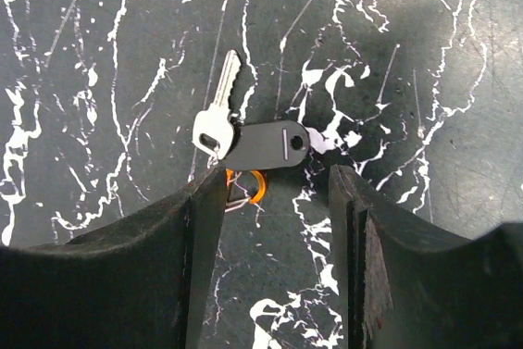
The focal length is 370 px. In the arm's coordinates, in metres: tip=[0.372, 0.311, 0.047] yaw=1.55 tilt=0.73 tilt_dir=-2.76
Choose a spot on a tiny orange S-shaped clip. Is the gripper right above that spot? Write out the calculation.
Tiny orange S-shaped clip: at (262, 182)
Going straight down, the gripper lands at: (294, 156)
Error right in the image ≈ -0.017 m
Error up in the image ≈ -0.015 m
Image right, in the arm's axes = (cos(yaw), sin(yaw)) = (cos(1.55), sin(1.55)) = (0.021, 1.000)
Image up, in the arm's axes = (-sin(yaw), cos(yaw)) = (-1.000, 0.021)
Move = error right × image right + error up × image up = -0.017 × (0.021, 1.000) + (-0.015) × (-1.000, 0.021) = (0.015, -0.017) m
Goal = tip + move = (0.372, 0.311) + (0.015, -0.017) = (0.387, 0.294) m
Length of the move = √(0.015² + (-0.017)²) = 0.023 m
Lined up (within 0.02 m)? 0.023 ≥ 0.02, so no
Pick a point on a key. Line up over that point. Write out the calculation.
Key: at (213, 127)
Going straight down, the gripper lands at: (294, 156)
Error right in the image ≈ -0.042 m
Error up in the image ≈ 0.011 m
Image right, in the arm's axes = (cos(yaw), sin(yaw)) = (cos(1.55), sin(1.55)) = (0.021, 1.000)
Image up, in the arm's axes = (-sin(yaw), cos(yaw)) = (-1.000, 0.021)
Move = error right × image right + error up × image up = -0.042 × (0.021, 1.000) + 0.011 × (-1.000, 0.021) = (-0.012, -0.042) m
Goal = tip + move = (0.372, 0.311) + (-0.012, -0.042) = (0.360, 0.269) m
Length of the move = √((-0.012)² + (-0.042)²) = 0.044 m
Lined up already (within 0.02 m)? 0.044 ≥ 0.02, so no
